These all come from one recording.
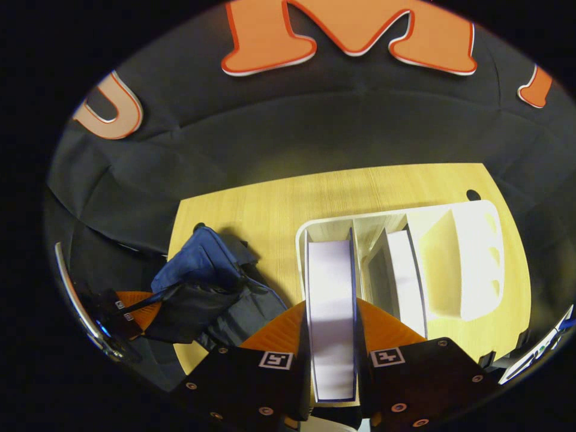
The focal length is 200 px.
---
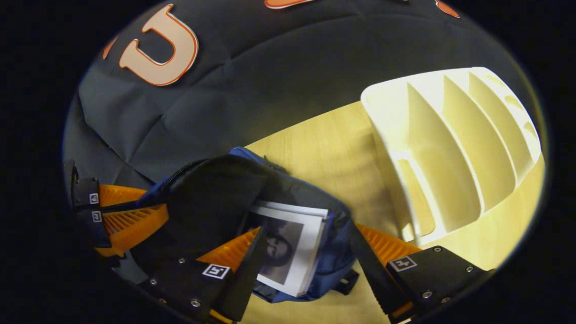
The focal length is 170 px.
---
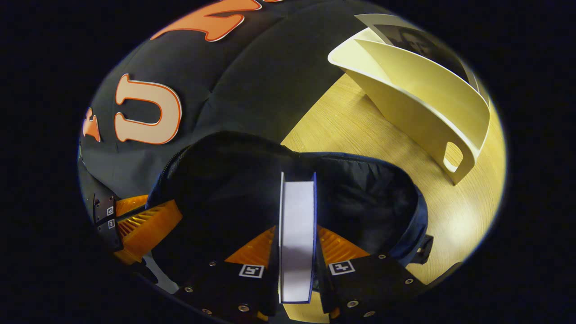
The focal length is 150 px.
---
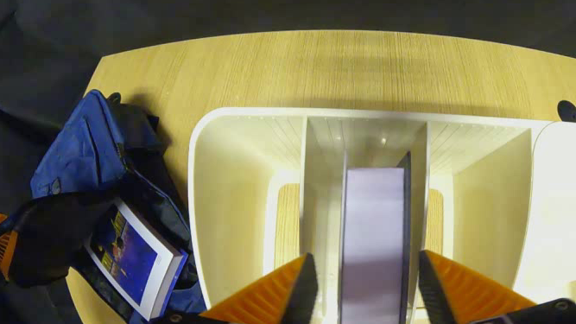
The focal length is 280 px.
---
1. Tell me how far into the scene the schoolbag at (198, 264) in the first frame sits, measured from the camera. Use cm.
38.3 centimeters
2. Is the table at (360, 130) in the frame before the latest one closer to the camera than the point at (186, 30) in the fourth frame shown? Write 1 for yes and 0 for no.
1
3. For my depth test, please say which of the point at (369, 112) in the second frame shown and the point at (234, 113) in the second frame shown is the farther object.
the point at (234, 113) in the second frame shown
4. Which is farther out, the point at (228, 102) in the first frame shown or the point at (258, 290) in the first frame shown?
the point at (258, 290) in the first frame shown
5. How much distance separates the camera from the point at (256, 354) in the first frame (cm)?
6.6 centimeters
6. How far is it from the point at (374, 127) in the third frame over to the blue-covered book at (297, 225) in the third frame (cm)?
27.5 centimeters
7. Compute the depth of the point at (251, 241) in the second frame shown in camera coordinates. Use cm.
11.9 centimeters
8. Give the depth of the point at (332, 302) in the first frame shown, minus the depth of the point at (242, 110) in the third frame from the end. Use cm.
-32.0 centimeters
